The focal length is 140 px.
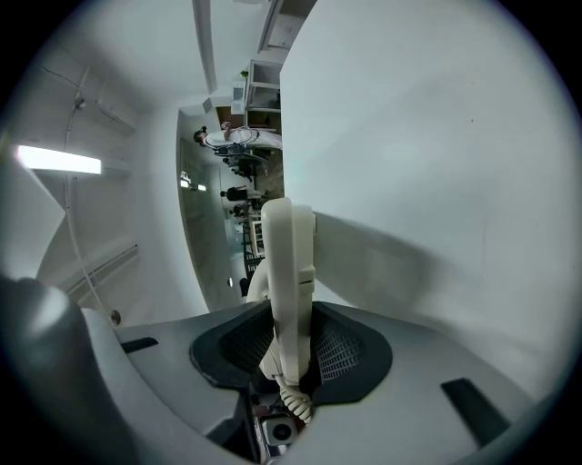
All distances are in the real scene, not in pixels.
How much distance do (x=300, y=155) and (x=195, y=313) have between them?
13.750ft

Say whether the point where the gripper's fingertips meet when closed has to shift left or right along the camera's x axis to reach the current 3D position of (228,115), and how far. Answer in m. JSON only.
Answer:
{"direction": "left", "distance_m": 1.544}

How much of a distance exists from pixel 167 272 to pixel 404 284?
3724 millimetres

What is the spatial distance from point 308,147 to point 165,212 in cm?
316.6

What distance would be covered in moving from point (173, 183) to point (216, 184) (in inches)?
127.55

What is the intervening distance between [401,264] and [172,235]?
3326 millimetres

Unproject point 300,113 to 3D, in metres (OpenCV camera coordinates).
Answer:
(0.016, -0.228, 0.202)

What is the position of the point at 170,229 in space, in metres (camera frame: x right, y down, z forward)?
(-2.443, -0.137, 2.219)

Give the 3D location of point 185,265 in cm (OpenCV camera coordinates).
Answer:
(-231.4, 64.0, 248.7)

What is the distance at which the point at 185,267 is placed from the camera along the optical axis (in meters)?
2.503

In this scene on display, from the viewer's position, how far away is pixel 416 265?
0.294 ft

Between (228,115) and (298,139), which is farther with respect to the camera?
(228,115)

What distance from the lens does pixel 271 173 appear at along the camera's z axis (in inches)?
139.54

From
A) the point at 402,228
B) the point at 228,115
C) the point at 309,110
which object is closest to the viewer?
the point at 402,228

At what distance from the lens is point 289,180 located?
0.944 feet

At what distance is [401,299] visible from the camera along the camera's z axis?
0.336 ft

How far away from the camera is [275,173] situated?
124.49 inches

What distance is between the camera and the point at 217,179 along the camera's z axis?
4.919 meters

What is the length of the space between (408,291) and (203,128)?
8.583ft

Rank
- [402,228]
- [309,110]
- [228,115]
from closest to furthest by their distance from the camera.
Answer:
1. [402,228]
2. [309,110]
3. [228,115]

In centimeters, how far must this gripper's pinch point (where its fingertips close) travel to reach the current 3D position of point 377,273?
10.0

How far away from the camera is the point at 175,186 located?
2.069 metres

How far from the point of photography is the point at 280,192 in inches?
117.79

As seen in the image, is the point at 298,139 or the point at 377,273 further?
the point at 298,139

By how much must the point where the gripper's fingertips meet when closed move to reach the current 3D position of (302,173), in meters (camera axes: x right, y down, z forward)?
(0.026, -0.167, 0.130)
